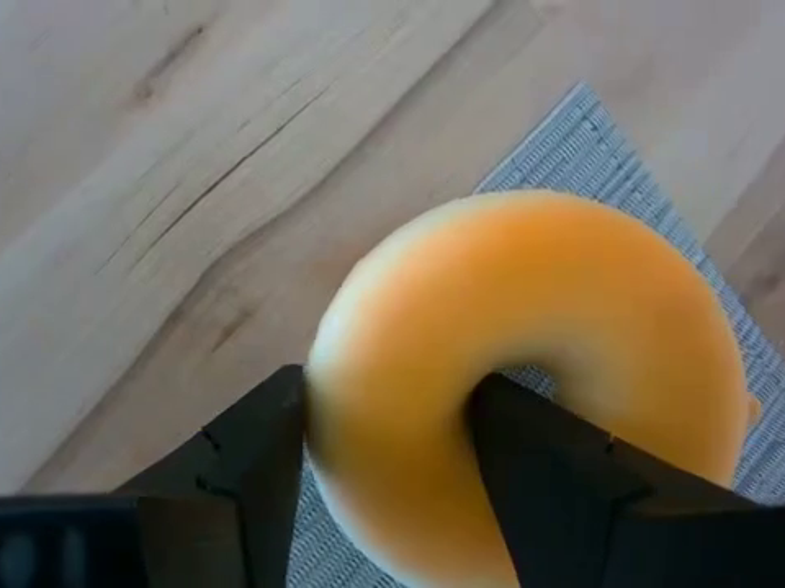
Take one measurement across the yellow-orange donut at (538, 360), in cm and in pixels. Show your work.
True size ≈ 8.4 cm
Edges: (314, 473), (710, 286)
Size in pixels = √((710 - 314)² + (473 - 286)²) = 438 px
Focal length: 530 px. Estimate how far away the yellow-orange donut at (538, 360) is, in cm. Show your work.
Distance from the camera = focal length · true size / size in pixels = 530 · 8.4 / 438 = 10.2 cm
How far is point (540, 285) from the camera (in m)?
0.094
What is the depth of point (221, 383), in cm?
11.6
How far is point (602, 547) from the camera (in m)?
0.063
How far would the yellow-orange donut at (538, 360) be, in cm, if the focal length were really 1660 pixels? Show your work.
Distance from the camera = focal length · true size / size in pixels = 1660 · 8.4 / 438 = 31.8 cm
